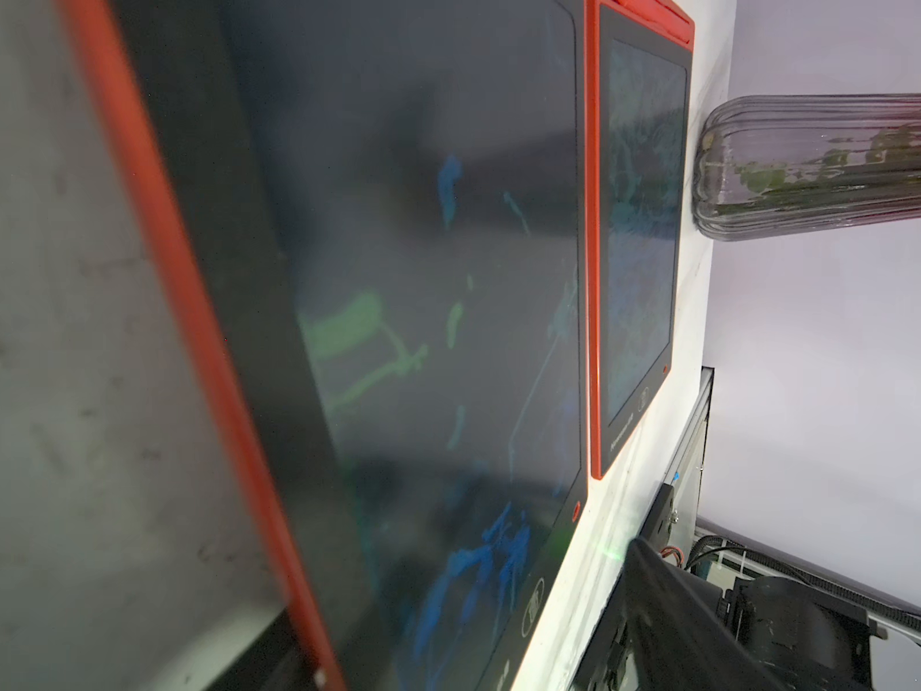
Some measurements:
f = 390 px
For alignment with the red-framed tablet near column 349, row 150, what lateral step should the arm take?
[1] left: 2.7 cm
[2] right: 2.7 cm
1
In the picture from the camera on the wrist, what's the up/down difference between the red-framed tablet near column 349, row 150 and the gripper's direction line?
[1] up: 8.5 cm
[2] down: 8.5 cm
1
